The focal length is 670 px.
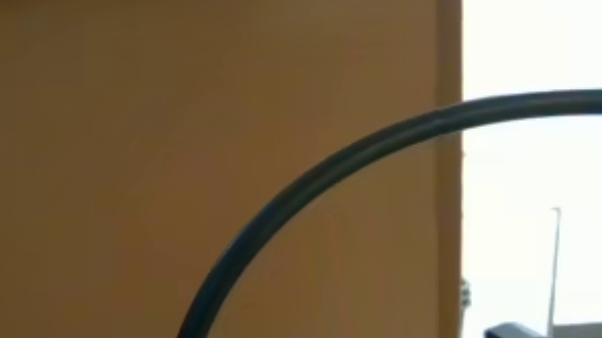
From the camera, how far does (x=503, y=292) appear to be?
2698 millimetres

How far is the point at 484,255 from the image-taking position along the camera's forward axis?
8.741ft

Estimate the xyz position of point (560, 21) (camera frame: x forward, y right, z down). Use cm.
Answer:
(254.5, 89.2, -51.8)

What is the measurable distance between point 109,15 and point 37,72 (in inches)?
4.65

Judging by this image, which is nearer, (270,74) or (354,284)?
(270,74)

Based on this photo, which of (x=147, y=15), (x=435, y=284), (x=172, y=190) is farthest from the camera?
(x=435, y=284)

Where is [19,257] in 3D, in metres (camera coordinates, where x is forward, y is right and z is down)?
(0.854, -0.384, 0.121)

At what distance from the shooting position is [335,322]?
2.969 feet

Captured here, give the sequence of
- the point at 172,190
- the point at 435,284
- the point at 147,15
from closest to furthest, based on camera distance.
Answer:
the point at 147,15, the point at 172,190, the point at 435,284

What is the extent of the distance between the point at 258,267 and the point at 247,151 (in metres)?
0.155

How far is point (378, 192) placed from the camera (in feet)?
2.869

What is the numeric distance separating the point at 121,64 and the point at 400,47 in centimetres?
34.0

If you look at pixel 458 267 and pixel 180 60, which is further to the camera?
pixel 458 267

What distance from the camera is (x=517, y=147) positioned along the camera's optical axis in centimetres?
260.2

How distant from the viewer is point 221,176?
2.786ft

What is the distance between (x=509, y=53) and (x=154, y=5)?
1.986 meters

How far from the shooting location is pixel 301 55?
822 millimetres

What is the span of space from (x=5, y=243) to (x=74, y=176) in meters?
0.141

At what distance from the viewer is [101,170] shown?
2.740ft

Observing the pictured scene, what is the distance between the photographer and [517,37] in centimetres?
254.1

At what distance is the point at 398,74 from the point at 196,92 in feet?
0.806

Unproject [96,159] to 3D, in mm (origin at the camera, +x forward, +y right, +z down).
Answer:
(832, -264, -12)

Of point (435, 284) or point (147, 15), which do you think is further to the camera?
point (435, 284)
